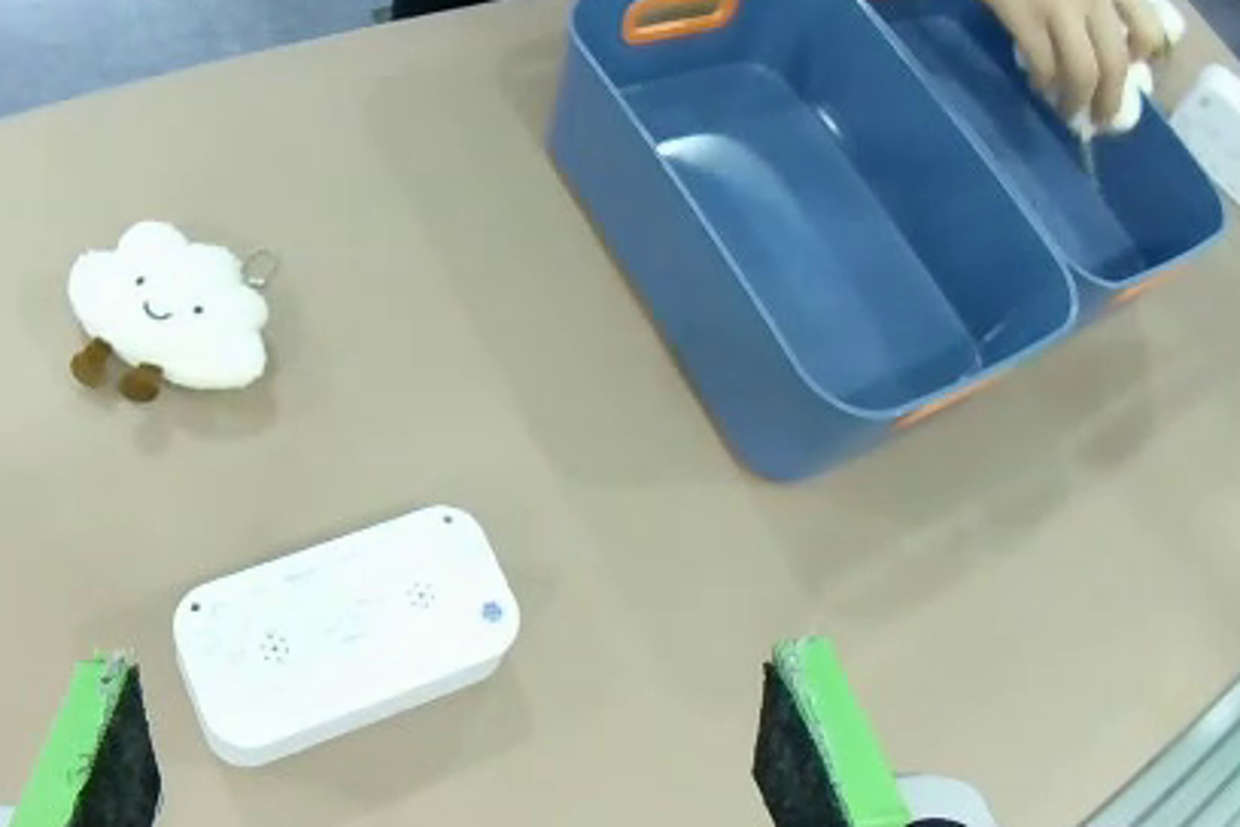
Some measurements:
Determine the physical width of the plush toy at (x=165, y=305). No need to be exact. Answer: 9 centimeters
Tell me how far into the scene the plush toy at (x=165, y=305) sits, measured from the camera. No need to be exact. Answer: About 50 centimeters.
